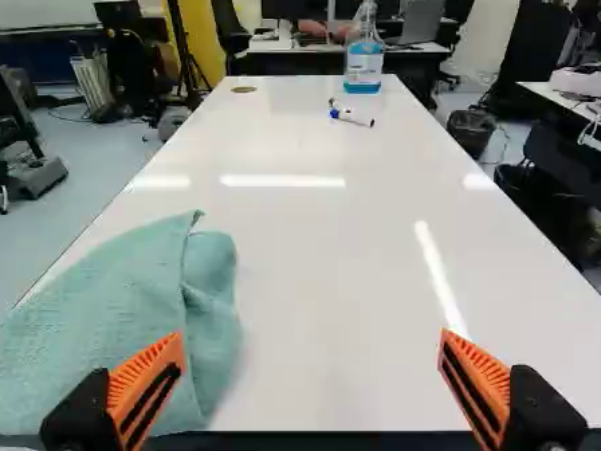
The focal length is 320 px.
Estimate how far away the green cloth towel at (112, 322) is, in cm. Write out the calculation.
Actual size ≈ 18.1 cm
Endpoints: (4, 322), (238, 322)
Apparent size = 238 - 4 = 234 px
Depth = focal length * actual size / apparent size = 320 * 18.1 / 234 = 24.8 cm
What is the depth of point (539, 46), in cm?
265.6
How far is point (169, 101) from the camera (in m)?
2.992
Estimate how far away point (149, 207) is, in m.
0.464
